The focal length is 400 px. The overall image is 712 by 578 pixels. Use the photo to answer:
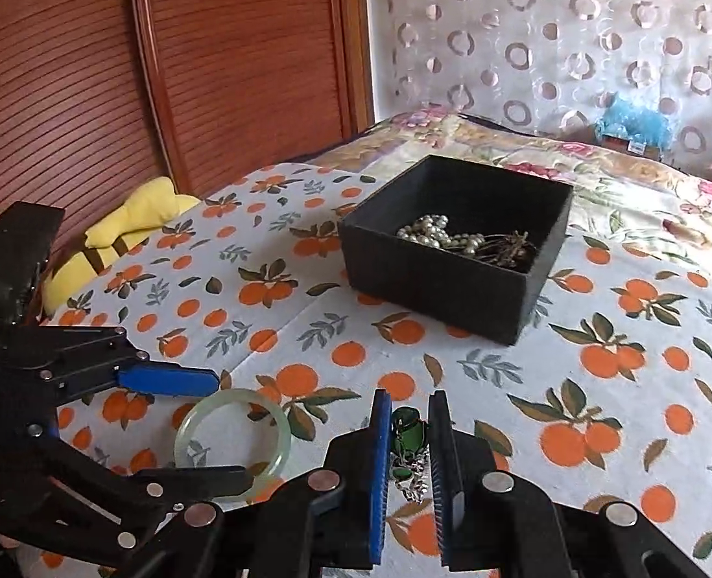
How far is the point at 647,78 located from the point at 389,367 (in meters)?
2.04

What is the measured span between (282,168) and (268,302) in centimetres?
26.9

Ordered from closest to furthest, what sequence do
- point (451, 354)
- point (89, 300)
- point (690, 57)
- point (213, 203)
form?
point (451, 354)
point (89, 300)
point (213, 203)
point (690, 57)

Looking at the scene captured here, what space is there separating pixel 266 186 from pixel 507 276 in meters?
0.35

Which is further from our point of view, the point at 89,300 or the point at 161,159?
the point at 161,159

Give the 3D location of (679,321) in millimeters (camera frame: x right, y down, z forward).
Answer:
(228, 21, 215)

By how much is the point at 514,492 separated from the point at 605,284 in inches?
9.73

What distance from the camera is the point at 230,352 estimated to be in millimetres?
262

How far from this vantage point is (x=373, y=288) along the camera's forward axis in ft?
0.91

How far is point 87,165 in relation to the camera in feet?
2.41

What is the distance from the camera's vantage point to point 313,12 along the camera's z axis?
1.07m

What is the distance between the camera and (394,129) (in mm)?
1340

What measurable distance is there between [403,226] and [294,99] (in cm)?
103.1

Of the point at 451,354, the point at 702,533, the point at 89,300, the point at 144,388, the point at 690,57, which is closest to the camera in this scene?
the point at 702,533

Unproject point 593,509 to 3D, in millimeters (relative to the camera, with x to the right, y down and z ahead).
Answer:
(109, 105, 143)

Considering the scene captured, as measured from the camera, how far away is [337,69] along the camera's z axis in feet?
4.12

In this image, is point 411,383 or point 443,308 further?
point 443,308

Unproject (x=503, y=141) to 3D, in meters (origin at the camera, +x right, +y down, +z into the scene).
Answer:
(0.500, -0.522, 1.260)

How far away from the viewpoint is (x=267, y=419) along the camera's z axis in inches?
8.58

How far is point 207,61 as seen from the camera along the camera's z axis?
2.824ft

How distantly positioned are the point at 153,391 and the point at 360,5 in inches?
93.06

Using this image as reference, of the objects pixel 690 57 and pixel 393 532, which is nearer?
pixel 393 532

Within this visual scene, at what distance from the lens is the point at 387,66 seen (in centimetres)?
212.0
